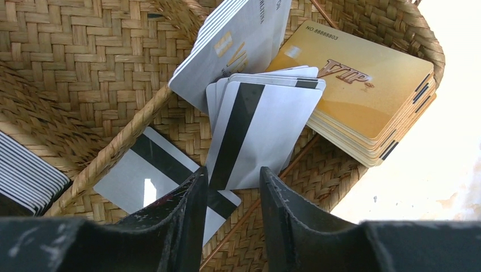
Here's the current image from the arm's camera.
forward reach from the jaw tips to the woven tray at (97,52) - 5.4 centimeters
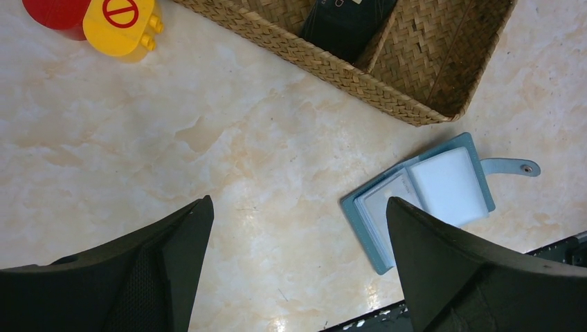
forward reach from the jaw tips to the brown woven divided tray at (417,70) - 20.0 centimeters
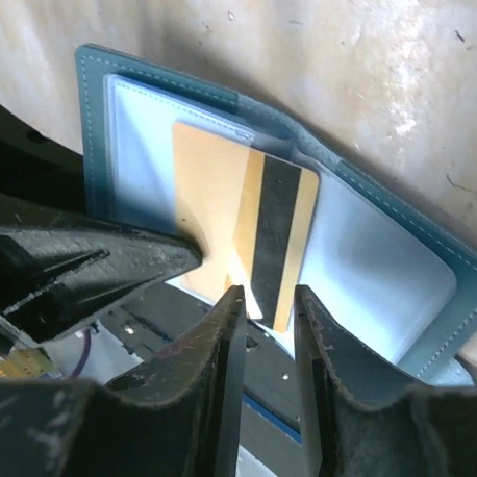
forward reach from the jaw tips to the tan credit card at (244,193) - 2.9 centimeters
